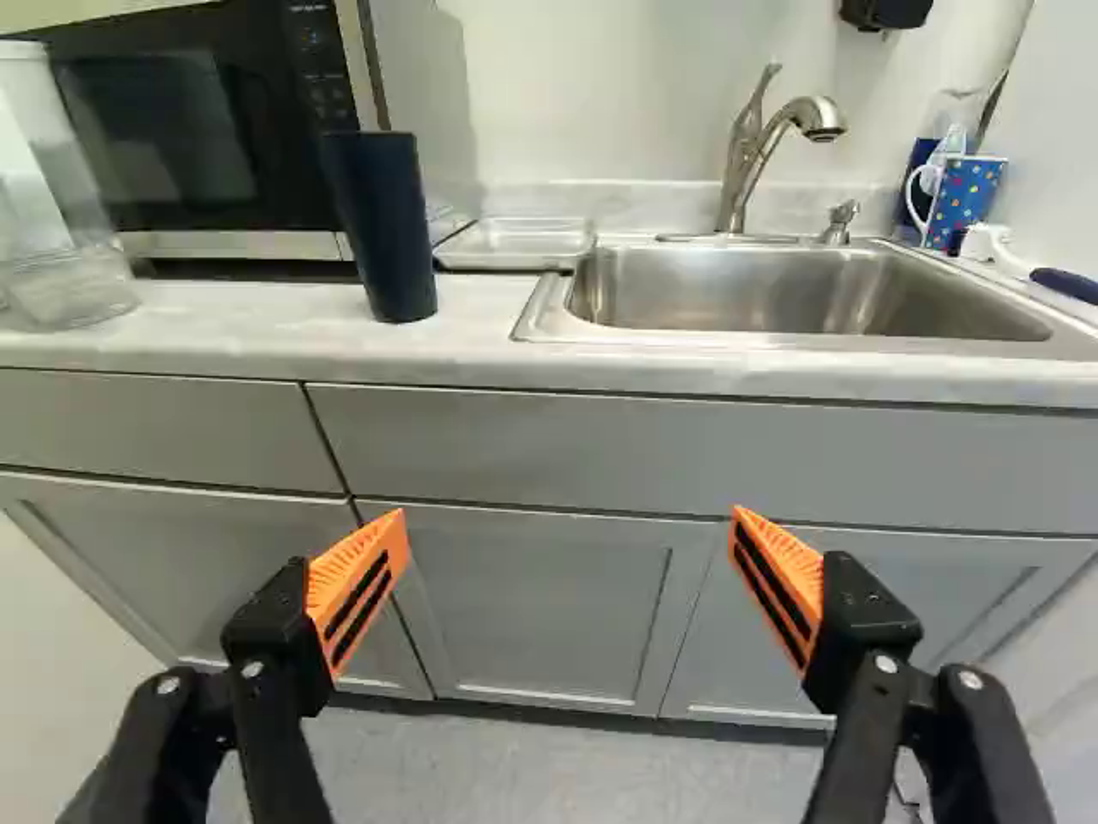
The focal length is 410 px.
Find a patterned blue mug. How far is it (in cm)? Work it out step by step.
Pixel: (970, 179)
Endpoints: (948, 156), (970, 223)
Size in the image = √((970 - 948)² + (223 - 156)²) = 71 px
Actual size ≈ 11.5 cm
Depth = focal length · actual size / size in the image = 410 · 11.5 / 71 = 66.4 cm
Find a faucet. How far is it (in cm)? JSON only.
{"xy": [814, 115], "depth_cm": 51.2}
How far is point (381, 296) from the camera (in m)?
0.424
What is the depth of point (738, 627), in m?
0.599
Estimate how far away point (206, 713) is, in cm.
10.1
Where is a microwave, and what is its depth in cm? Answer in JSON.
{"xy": [203, 102], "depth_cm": 44.3}
